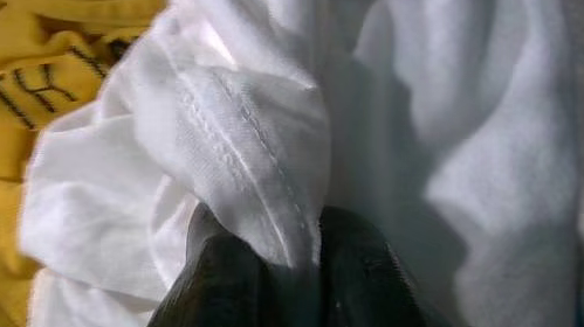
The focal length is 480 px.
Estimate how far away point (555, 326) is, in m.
0.095
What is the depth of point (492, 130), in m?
0.103
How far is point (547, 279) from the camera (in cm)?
9.5
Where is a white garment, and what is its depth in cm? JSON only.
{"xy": [403, 37], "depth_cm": 10.9}
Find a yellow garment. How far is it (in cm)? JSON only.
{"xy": [9, 13], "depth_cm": 16.1}
